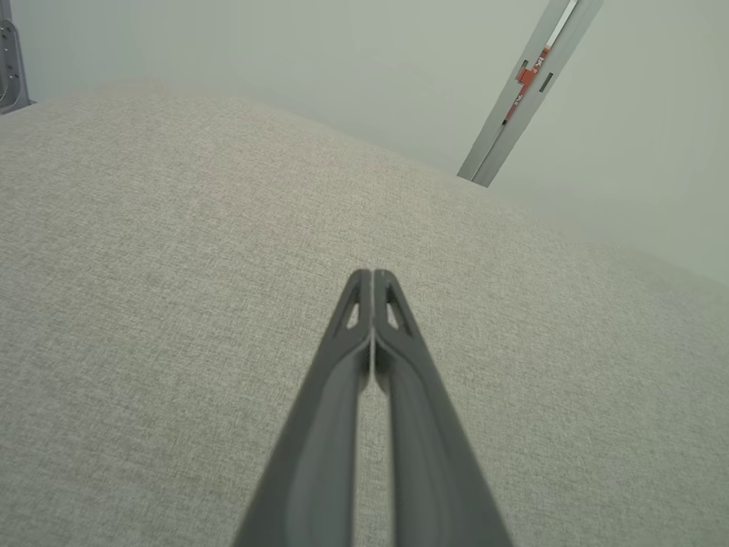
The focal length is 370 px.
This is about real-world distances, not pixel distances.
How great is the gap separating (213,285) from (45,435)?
101mm

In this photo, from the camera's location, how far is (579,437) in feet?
0.735

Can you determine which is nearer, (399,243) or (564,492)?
(564,492)

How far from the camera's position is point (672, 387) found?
11.13 inches

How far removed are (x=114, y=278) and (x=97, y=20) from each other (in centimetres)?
80.1

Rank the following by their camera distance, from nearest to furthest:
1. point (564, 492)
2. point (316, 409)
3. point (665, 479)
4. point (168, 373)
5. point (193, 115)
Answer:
1. point (316, 409)
2. point (168, 373)
3. point (564, 492)
4. point (665, 479)
5. point (193, 115)

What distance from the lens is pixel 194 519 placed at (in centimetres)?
14.5

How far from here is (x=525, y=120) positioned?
2.314ft

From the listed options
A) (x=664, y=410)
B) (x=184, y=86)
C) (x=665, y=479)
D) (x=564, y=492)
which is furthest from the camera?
(x=184, y=86)

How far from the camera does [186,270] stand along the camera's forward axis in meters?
0.217

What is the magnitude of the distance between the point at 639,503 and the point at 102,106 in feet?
1.681

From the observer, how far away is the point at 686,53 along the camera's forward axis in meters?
0.601

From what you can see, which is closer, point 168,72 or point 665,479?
point 665,479

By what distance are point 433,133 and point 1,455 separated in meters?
0.757

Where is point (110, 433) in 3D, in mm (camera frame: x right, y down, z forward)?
(-107, 68, 153)

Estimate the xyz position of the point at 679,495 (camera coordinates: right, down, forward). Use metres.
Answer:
(0.192, 0.136, 0.219)

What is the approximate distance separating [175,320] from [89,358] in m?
0.041

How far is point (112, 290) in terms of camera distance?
0.635 ft

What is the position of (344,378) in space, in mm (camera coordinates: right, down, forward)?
(-4, 20, 70)

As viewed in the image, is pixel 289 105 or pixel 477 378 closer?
pixel 477 378

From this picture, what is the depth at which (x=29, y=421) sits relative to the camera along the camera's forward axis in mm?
145

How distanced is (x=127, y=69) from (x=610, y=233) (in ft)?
3.626

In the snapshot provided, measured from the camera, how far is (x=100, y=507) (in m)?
0.137
